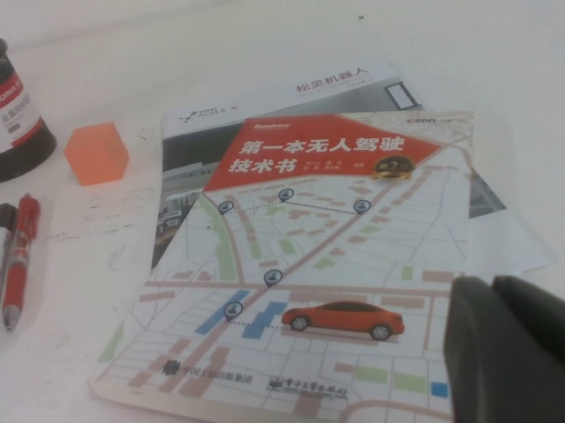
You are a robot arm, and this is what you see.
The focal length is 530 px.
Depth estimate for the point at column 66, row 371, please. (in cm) 30.7 centimetres or so.
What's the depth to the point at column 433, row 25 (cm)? It's 54.4 centimetres away.
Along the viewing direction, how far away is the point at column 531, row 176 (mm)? About 340 millimetres from the camera.
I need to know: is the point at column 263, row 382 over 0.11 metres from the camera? Yes.
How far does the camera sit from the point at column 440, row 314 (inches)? The camera is 10.2 inches from the point at column 440, row 314.
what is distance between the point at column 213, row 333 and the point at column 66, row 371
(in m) Somewhere around 0.096 metres.
